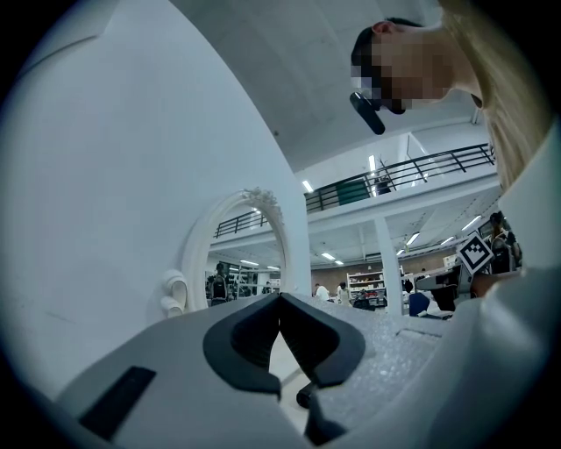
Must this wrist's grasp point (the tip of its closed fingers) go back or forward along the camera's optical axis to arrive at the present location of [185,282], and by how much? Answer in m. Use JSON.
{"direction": "forward", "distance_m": 0.147}

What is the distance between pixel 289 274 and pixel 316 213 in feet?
8.816

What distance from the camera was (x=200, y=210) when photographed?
0.392 metres

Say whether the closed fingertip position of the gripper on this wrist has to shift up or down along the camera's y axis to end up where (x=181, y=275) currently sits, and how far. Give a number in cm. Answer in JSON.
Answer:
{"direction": "down", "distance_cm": 6.6}

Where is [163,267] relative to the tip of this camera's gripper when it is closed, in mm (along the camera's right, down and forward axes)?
(-307, 55, 157)

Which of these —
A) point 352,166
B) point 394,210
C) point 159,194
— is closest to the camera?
point 159,194

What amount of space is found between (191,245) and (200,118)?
542 millimetres

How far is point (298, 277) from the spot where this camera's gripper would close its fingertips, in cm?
69.7

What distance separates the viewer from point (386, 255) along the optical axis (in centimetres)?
202.3

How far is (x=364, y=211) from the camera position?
2.538 meters

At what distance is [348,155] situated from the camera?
372.0cm

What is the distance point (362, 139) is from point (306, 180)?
2.342 metres

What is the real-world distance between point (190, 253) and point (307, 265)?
0.837 metres

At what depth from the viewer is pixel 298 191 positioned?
1.210 m

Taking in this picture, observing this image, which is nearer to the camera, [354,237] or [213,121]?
[213,121]

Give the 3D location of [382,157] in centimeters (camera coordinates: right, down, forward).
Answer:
(340.0, -226.3, 343.6)

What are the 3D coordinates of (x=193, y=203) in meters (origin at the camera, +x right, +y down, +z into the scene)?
(-0.275, -0.072, 0.375)

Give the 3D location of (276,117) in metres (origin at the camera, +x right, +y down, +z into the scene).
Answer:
(-0.097, -3.340, 3.428)

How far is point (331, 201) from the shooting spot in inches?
126.94

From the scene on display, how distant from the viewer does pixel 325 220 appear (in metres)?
3.030

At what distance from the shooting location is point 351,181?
3156 millimetres

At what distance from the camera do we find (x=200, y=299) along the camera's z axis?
27.4 cm

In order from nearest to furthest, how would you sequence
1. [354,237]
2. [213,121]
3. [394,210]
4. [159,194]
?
[159,194], [213,121], [394,210], [354,237]

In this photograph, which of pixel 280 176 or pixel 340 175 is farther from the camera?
pixel 340 175

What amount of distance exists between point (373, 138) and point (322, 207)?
2.851 metres

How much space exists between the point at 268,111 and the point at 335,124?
2.039 metres
